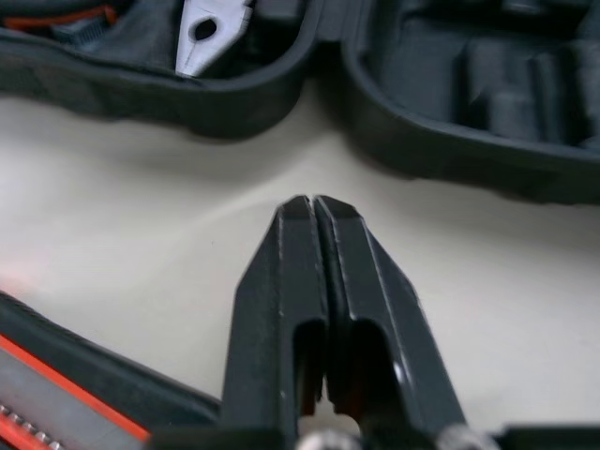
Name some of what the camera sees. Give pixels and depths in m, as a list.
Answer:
- utility knife (56, 375): 0.078 m

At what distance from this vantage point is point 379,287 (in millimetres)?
62

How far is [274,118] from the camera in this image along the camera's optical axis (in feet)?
0.379

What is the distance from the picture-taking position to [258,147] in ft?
0.390

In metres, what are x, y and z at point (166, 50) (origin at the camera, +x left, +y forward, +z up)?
(0.042, 0.114, 0.054)

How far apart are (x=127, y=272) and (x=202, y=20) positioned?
0.080m

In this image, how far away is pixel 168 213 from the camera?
0.361ft

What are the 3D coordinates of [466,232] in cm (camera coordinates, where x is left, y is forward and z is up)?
(-4.7, 10.5, -0.3)

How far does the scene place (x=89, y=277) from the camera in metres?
0.102

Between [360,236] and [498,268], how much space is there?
0.053 meters

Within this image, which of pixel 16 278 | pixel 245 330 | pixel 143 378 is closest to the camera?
pixel 245 330

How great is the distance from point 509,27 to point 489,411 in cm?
12.0

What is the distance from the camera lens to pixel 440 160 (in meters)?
0.102

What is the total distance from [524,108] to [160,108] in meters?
0.106

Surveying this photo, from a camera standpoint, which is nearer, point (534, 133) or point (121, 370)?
point (121, 370)

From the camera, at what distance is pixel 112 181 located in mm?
115

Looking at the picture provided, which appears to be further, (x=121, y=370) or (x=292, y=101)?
(x=292, y=101)

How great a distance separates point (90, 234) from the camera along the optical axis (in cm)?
10.8
